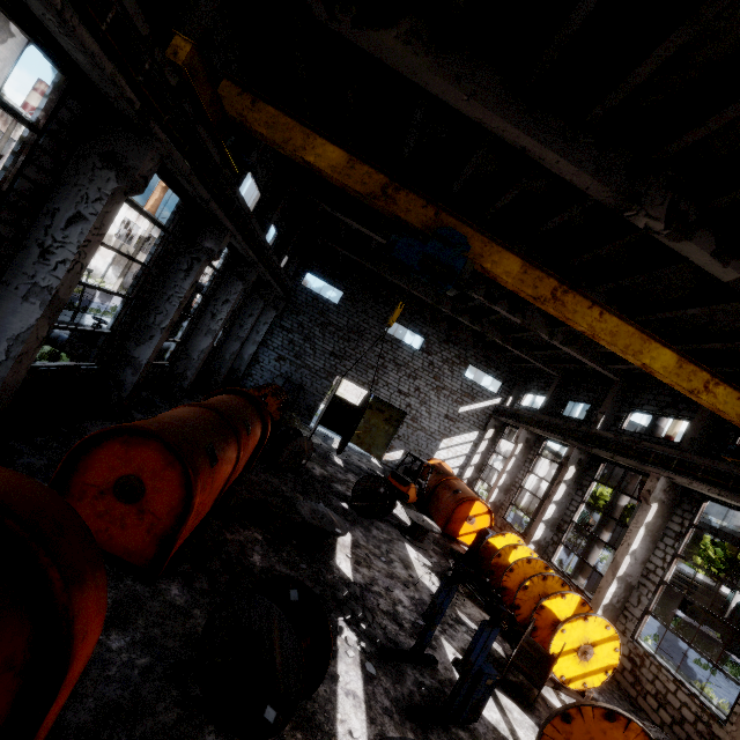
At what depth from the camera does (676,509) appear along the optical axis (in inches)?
492

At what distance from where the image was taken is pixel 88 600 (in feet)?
10.4

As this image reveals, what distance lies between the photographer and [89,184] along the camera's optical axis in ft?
20.7

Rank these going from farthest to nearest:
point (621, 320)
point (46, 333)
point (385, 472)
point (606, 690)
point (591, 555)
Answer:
point (385, 472) > point (591, 555) > point (606, 690) > point (621, 320) > point (46, 333)

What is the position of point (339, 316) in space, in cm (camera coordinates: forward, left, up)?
(2486, 206, 361)

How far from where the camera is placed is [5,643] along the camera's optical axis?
2.59 metres

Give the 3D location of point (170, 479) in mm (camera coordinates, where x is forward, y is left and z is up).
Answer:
(6086, 3281, -1797)

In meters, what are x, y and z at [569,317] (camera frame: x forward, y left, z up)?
(8.73, -4.71, 1.24)

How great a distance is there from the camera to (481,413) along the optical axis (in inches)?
1024

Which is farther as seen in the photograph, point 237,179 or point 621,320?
point 237,179

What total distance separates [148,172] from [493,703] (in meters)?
12.3

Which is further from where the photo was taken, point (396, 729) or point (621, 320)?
point (621, 320)

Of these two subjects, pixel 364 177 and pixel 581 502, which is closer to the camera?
pixel 364 177

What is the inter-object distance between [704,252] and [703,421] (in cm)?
801

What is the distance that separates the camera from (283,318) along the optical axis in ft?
80.4

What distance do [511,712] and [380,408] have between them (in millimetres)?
19477

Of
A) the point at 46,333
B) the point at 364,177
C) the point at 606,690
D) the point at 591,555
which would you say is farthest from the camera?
the point at 591,555

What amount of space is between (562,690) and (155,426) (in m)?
11.4

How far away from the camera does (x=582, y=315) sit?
8.76m

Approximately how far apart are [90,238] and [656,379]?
1949 cm

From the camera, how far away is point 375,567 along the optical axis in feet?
34.8

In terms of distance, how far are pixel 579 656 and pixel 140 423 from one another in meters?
11.5

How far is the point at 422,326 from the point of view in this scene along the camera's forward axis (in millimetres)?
25438
